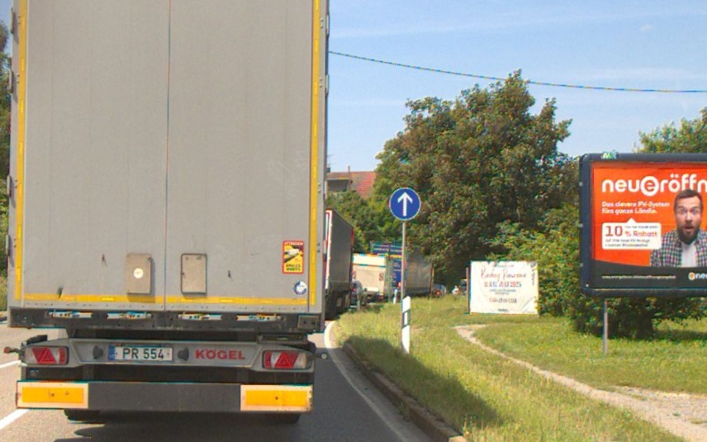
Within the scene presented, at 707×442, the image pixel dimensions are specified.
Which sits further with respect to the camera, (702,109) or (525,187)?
(702,109)

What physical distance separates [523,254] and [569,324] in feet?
33.2

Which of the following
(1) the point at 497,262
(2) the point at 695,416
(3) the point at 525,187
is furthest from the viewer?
(3) the point at 525,187

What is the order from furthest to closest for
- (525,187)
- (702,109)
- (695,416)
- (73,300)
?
(702,109) → (525,187) → (695,416) → (73,300)

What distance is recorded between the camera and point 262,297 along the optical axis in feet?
34.5

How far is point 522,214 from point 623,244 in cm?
2299

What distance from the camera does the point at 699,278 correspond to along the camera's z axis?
2861 centimetres

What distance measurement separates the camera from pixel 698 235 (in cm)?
2857

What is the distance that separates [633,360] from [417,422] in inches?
546

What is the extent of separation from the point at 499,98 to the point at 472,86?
2534 mm

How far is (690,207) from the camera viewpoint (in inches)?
1123

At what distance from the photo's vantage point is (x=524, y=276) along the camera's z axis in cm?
4657

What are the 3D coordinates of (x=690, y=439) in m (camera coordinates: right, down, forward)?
(3.77, 2.35, 15.37)

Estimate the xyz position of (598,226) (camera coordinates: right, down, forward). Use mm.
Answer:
(5064, 115, 28409)

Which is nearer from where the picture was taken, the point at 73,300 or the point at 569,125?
the point at 73,300

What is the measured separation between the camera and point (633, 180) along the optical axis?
2850cm

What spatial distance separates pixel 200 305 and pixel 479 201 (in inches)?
1620

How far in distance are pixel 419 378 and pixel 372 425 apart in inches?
138

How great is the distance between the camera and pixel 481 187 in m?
51.8

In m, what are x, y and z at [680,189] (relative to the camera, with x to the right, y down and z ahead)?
(6.77, -0.62, 28.58)

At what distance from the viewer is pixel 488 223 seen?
169 ft

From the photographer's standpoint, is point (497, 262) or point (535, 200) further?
point (535, 200)

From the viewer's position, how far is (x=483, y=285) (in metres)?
48.2
